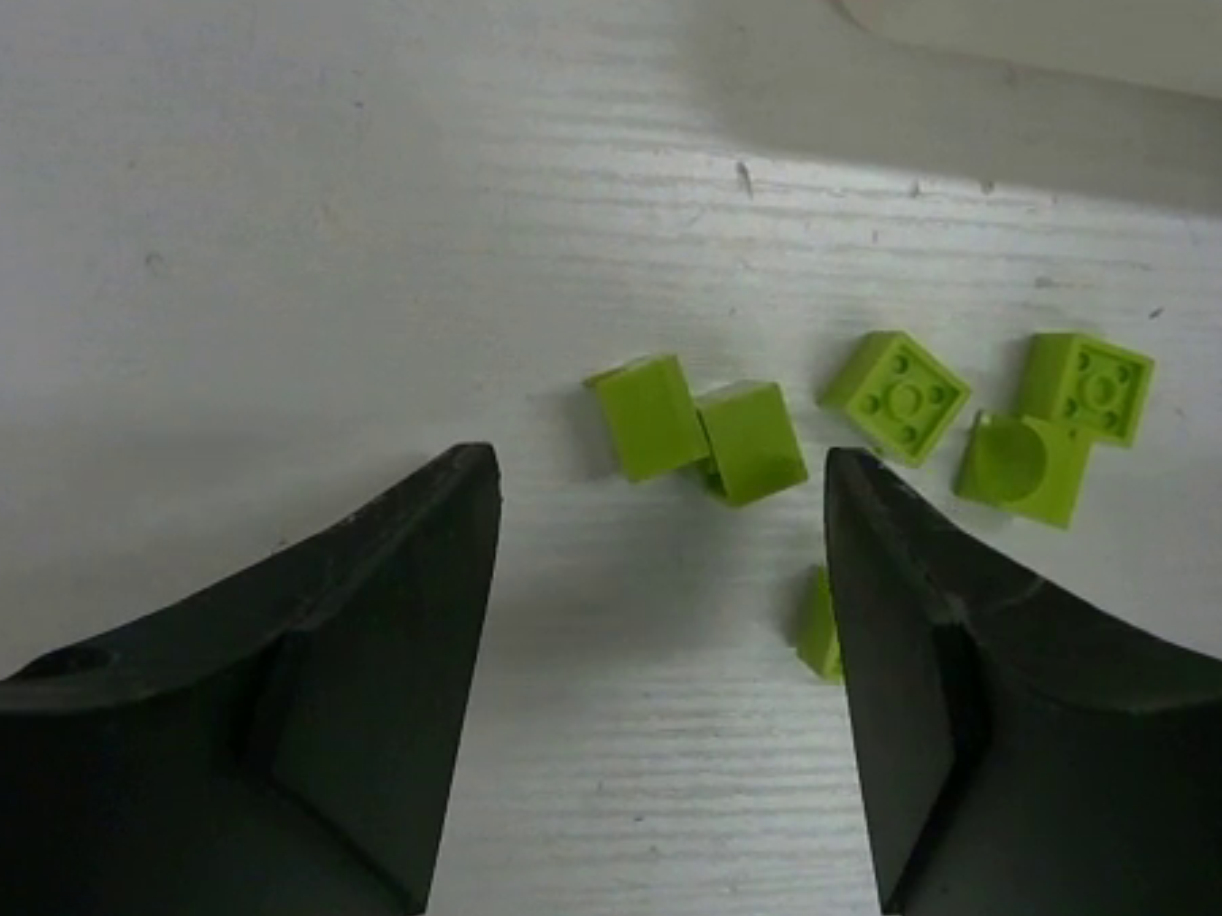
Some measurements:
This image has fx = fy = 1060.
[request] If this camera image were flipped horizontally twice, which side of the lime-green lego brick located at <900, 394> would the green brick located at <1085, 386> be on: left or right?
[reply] right
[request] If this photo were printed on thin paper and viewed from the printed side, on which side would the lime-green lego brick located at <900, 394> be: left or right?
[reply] right
